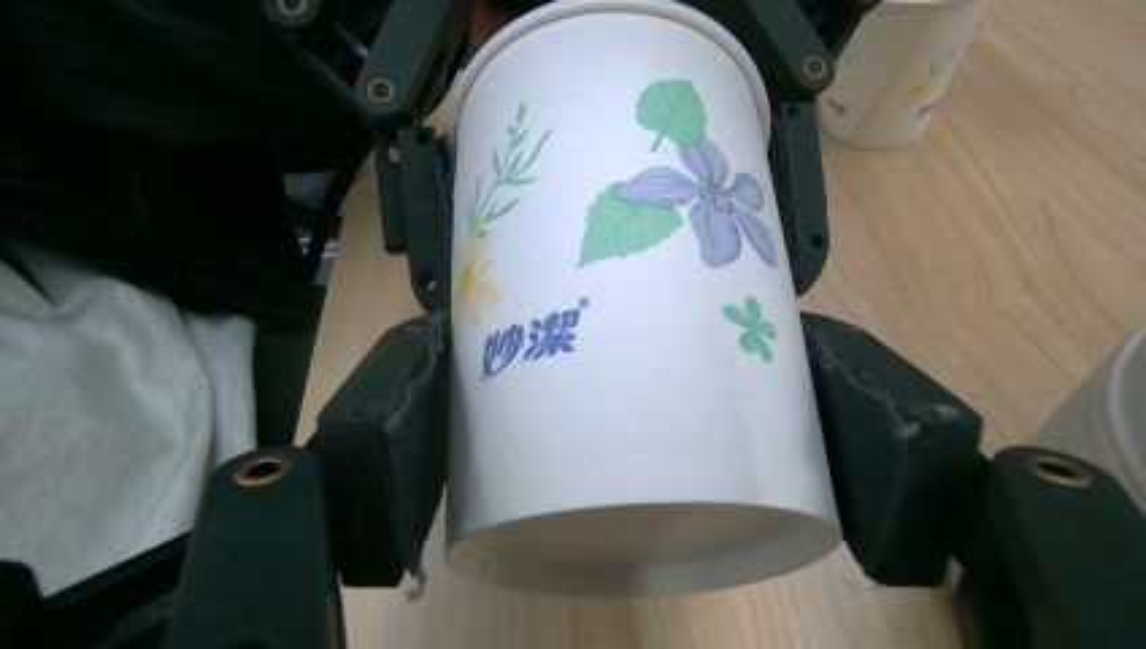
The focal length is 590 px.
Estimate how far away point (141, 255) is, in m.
0.314
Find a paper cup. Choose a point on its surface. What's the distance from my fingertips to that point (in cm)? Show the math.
Where the fingertips would meet: at (618, 358), depth ≈ 11.2 cm
Paper cup: at (641, 482), depth ≈ 6.0 cm
Forward = object depth - fingertip depth = 6.0 - 11.2 = -5.2 cm
Right of the fingertips ≈ -0.2 cm
Down from the fingertips ≈ 1.0 cm
Total distance = √(forward² + right² + down²) = √((-5.2)² + (-0.2)² + 1.0²) = 5.3 cm
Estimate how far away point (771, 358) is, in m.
0.070
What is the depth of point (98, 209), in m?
0.297
